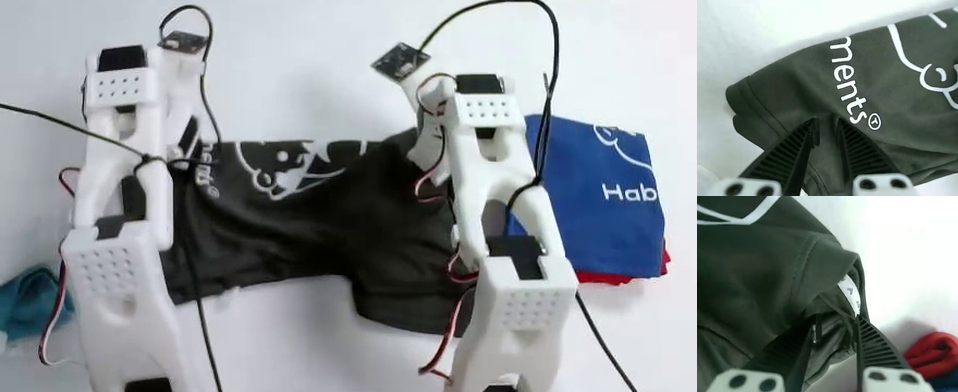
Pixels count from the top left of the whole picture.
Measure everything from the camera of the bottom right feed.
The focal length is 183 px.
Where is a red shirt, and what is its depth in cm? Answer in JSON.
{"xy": [931, 355], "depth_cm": 13.0}
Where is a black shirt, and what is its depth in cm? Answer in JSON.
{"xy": [758, 270], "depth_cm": 12.7}
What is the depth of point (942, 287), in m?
0.138
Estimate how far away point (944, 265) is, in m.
0.133
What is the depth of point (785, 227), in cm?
11.8
